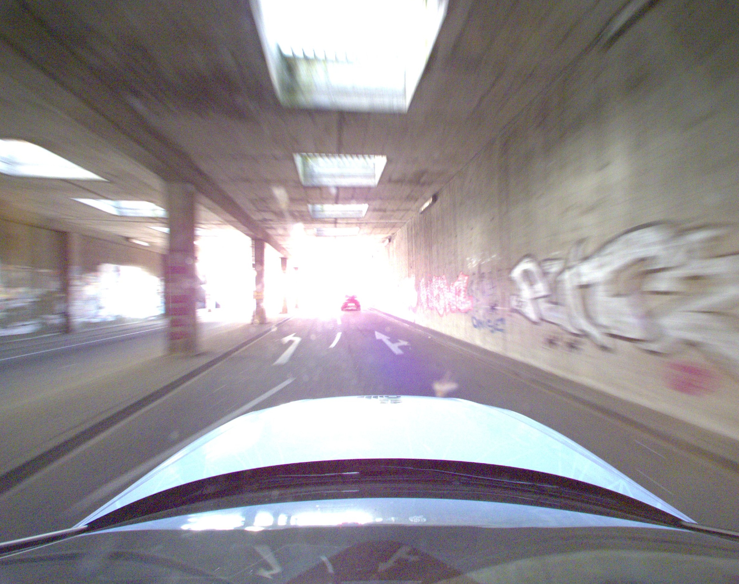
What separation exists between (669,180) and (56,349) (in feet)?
51.4

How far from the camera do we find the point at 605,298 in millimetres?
3890

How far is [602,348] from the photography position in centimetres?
394

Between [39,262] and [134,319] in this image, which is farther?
[134,319]

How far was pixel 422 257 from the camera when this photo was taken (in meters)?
11.6

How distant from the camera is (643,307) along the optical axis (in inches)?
134

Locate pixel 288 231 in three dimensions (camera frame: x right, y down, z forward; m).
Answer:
(-4.45, -3.03, 14.37)

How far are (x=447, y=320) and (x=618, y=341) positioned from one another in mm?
5632

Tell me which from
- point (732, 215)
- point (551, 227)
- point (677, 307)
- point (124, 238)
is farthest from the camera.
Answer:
point (124, 238)

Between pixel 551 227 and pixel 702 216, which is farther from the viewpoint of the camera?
pixel 551 227

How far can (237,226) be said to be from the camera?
1037cm

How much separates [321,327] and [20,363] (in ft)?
28.9

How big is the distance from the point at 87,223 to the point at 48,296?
3.41 m

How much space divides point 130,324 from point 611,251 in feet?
70.7

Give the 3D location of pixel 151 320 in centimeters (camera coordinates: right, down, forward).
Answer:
(-1455, 197, 1800)

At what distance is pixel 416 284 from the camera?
12562 mm

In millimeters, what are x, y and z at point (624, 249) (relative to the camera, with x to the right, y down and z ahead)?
(3263, -524, 3610)

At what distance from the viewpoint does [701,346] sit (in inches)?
113

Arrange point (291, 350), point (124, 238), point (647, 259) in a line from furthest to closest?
1. point (124, 238)
2. point (291, 350)
3. point (647, 259)

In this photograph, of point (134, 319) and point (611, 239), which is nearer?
point (611, 239)

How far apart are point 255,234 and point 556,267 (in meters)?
11.4

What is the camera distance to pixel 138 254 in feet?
55.5

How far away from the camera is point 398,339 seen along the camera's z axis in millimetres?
9463
